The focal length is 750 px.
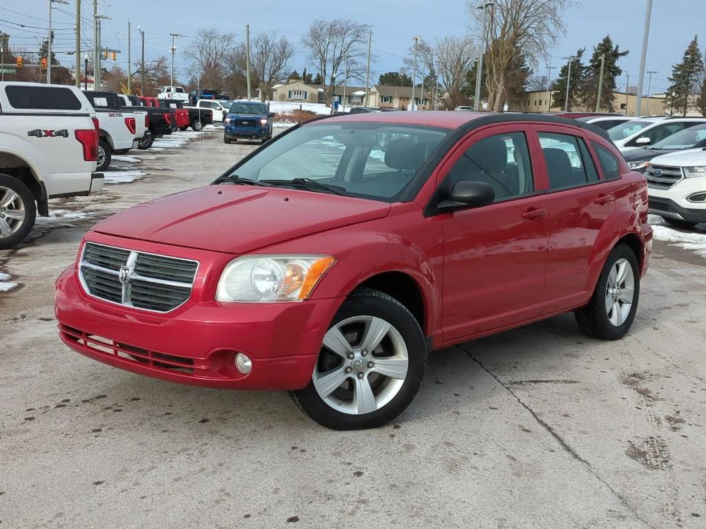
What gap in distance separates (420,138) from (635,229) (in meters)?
2.17

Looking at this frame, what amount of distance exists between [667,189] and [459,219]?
28.8ft

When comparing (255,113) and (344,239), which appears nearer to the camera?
(344,239)

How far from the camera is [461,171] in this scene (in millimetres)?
4441

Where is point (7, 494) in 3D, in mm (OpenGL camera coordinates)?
(-1461, -974, -3166)

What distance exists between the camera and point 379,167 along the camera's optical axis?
4555 mm

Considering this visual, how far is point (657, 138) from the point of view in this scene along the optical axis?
16812 millimetres

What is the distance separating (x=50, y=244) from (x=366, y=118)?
560 cm

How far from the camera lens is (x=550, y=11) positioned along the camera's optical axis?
205 feet

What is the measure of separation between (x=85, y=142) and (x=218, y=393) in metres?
5.79

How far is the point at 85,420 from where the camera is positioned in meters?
3.95

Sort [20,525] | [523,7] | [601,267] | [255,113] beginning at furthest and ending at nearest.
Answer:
[523,7]
[255,113]
[601,267]
[20,525]

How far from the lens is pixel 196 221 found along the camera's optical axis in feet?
12.7

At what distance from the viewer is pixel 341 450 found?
12.1 feet

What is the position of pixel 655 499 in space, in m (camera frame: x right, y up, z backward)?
(1.34, -1.04, -3.31)

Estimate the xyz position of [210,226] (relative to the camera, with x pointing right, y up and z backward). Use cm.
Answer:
(-72, 19, -377)

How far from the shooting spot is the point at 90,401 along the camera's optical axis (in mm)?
4207

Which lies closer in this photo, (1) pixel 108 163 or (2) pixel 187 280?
(2) pixel 187 280

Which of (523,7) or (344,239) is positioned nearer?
(344,239)

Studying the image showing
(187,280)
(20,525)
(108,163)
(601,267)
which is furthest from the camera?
(108,163)

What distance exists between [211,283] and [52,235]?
7.19 meters

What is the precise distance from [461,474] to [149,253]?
1827 mm

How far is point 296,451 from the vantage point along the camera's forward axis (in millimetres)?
3654
